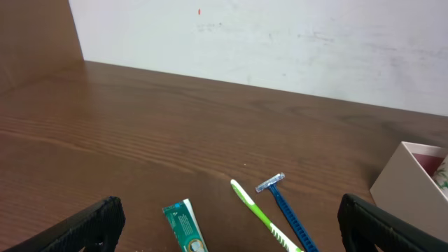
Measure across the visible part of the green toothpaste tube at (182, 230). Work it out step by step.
Actual size ≈ 2.5 cm
Edges: (175, 234), (197, 225)
Size in the image = √((197 - 175)² + (234 - 225)²) = 24 px
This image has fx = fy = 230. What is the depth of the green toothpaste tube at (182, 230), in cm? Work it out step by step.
Distance = focal length × actual size / size in the image = 230 × 2.5 / 24 = 24.0 cm
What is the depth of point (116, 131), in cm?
40.0
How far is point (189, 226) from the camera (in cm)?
24.6
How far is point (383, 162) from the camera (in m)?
0.390
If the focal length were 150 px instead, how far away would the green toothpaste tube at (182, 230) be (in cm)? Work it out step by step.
Distance = focal length × actual size / size in the image = 150 × 2.5 / 24 = 15.6 cm
